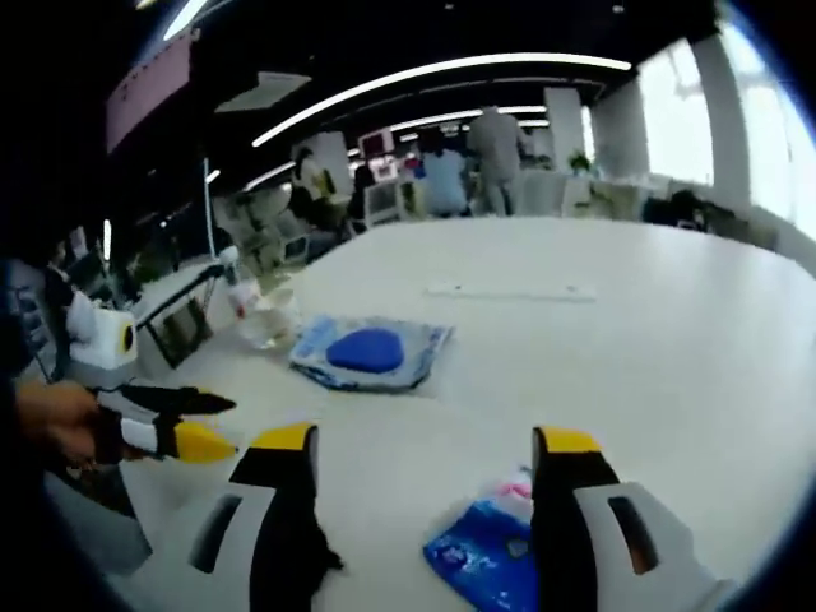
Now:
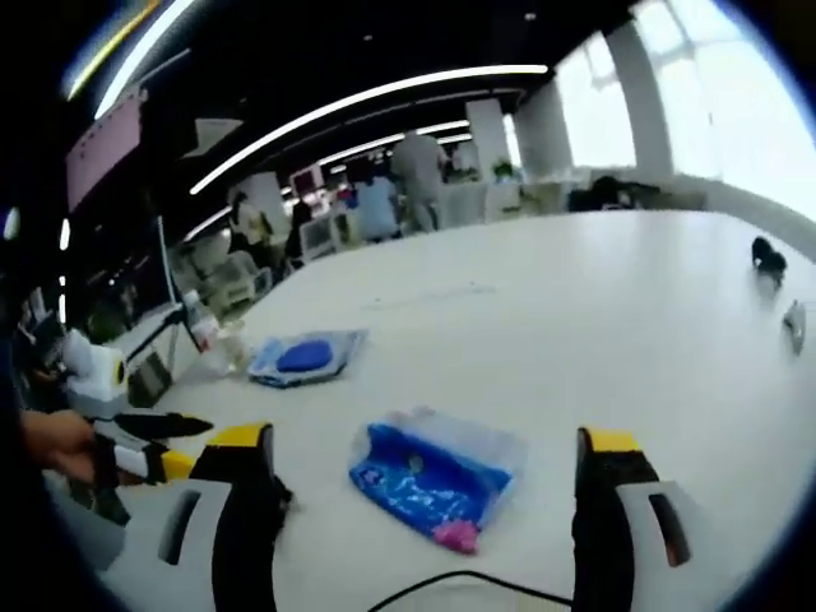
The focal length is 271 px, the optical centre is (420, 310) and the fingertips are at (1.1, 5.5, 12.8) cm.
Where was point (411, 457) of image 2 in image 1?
[512, 540]
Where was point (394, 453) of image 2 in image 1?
[492, 535]
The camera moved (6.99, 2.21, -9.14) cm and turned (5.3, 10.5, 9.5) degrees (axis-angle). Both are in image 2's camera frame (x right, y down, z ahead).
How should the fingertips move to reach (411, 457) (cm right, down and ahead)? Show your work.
Same point in image 1: (512, 540)
Lens distortion: too large to triangulate
Depth by eye ≈ 20.4 cm
Right of the camera ≈ -0.8 cm
Down from the camera ≈ 12.3 cm
From the fingertips = (right, down, depth) − fingertips = (-0.8, 12.3, 20.4) − (1.1, 5.5, 12.8) = (-1.9, 6.8, 7.6) cm
Would closing now pinch that exact spot? no
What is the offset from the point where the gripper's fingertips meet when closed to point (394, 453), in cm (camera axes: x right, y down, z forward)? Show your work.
Same point in image 1: (492, 535)
Lens distortion: too large to triangulate
Depth by eye ≈ 21.0 cm
Right of the camera ≈ -2.2 cm
Down from the camera ≈ 12.3 cm
From the fingertips = (right, down, depth) − fingertips = (-2.2, 12.3, 21.0) − (1.1, 5.5, 12.8) = (-3.3, 6.8, 8.2) cm
Would closing now pinch that exact spot? no
